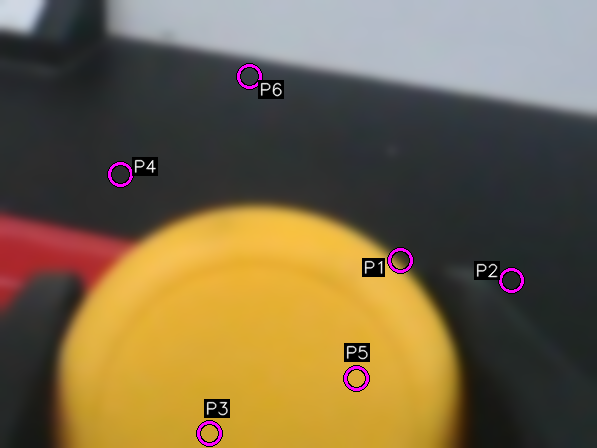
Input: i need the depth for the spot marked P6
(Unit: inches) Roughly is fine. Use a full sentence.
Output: The estimated depth of the spot marked P6 from the camera is 36 in.
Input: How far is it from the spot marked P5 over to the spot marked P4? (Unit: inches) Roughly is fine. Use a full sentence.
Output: The vector from the spot marked P5 to the spot marked P4 has a length of 26 in.
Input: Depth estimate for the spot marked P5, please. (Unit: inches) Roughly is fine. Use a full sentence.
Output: The estimated depth of the spot marked P5 from the camera is 4 in.
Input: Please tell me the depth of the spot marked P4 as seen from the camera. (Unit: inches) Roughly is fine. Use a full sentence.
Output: The depth of the spot marked P4 is 30 in.
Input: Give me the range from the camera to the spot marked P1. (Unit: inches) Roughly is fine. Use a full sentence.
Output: In this image, the depth of the spot marked P1 is roughly 27 in.
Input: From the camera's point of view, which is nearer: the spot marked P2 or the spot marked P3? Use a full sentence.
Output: Of the spot marked P2 and the spot marked P3, the one in front from the camera's view is the spot marked P3.
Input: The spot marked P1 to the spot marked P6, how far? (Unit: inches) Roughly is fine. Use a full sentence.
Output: Going straight from the spot marked P1 to the spot marked P6 covers 11 in.
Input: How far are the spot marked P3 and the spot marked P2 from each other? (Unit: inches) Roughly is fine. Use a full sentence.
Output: The actual distance between the spot marked P3 and the spot marked P2 is close to 24 in.
